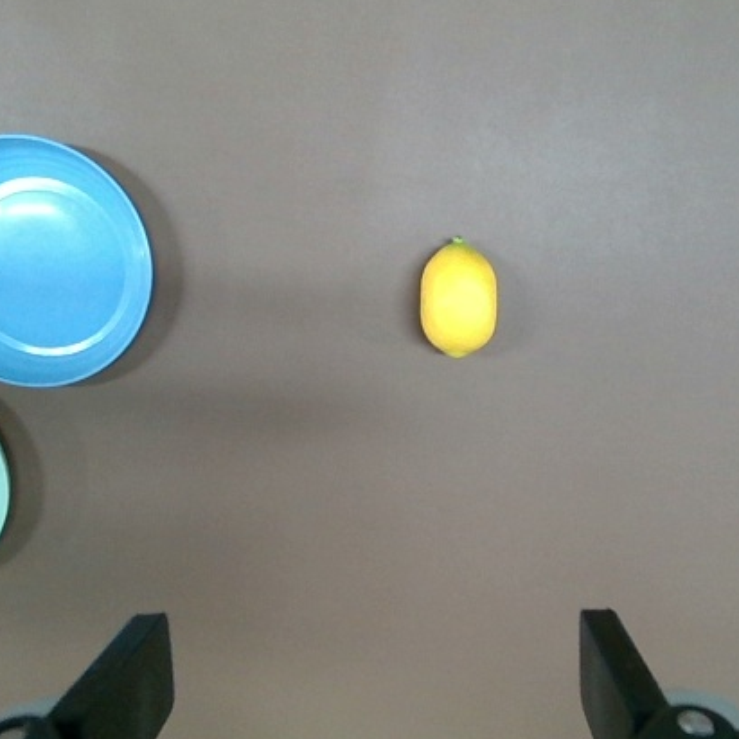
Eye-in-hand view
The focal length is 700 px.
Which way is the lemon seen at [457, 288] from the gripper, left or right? right
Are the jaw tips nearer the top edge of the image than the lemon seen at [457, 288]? no
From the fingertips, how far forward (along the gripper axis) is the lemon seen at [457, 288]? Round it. about 14 in
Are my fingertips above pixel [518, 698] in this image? yes
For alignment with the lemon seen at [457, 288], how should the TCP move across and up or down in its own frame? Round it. right: 2 in, up: 3 in
